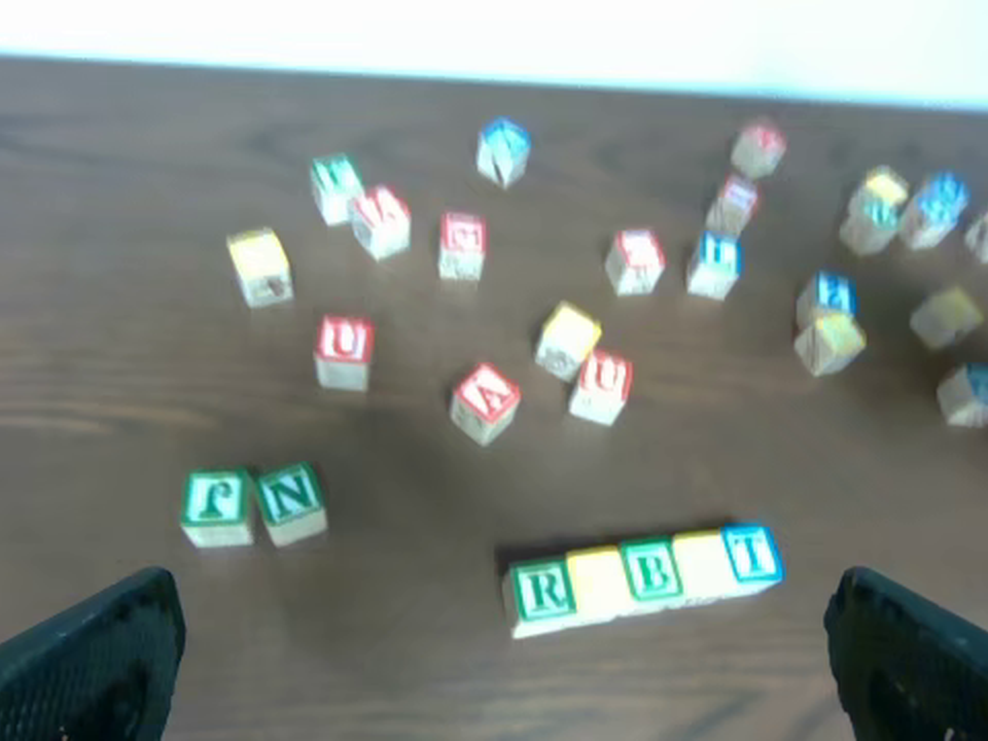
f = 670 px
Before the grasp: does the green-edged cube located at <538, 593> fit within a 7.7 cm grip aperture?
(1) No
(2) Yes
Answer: 2
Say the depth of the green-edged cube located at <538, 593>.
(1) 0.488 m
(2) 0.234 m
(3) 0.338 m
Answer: 3
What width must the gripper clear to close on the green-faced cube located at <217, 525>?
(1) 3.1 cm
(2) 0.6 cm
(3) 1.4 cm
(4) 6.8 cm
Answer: 1
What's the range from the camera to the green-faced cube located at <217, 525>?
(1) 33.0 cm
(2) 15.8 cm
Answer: 1
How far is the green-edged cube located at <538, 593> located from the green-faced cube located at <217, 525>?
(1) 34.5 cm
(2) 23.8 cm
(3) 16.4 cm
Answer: 3
